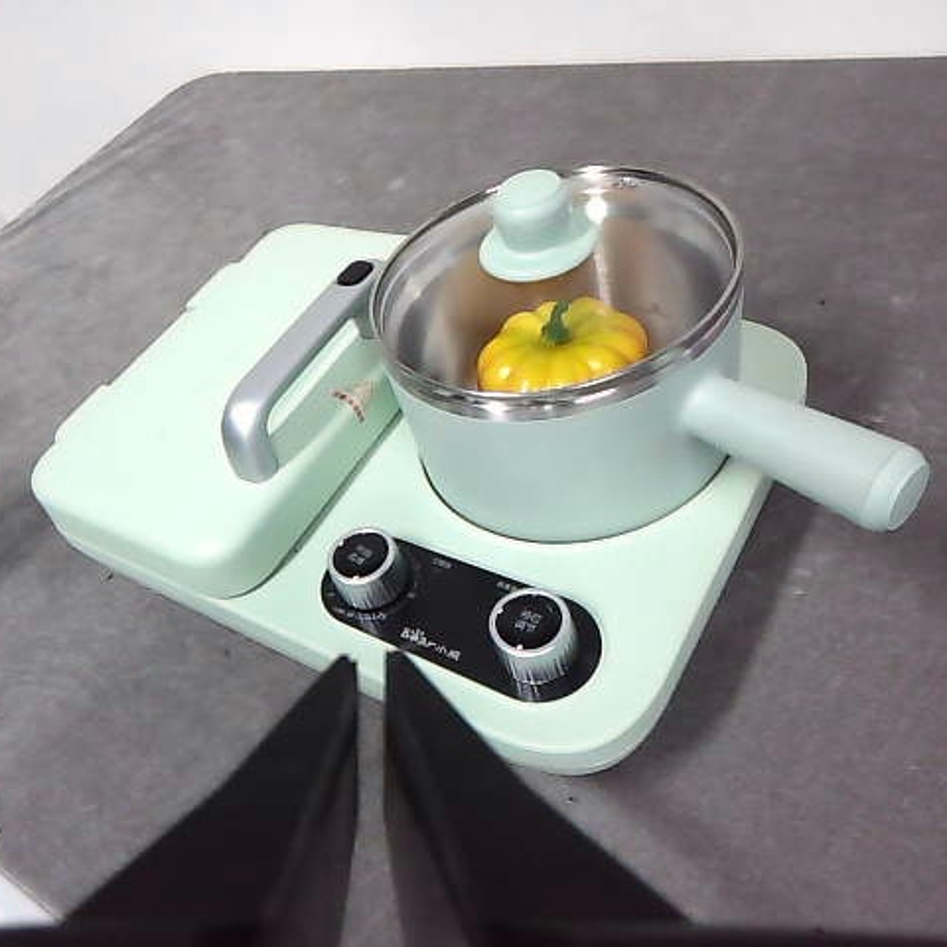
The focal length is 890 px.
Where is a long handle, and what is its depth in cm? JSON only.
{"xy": [805, 452], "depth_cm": 31.6}
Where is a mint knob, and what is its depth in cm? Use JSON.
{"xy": [531, 214], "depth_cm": 34.6}
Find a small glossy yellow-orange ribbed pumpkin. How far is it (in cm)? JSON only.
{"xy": [561, 346], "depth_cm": 40.8}
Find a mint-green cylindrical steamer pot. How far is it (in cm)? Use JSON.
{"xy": [569, 456], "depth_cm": 35.3}
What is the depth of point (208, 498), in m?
0.436
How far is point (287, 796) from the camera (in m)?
0.084
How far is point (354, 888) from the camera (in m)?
0.378
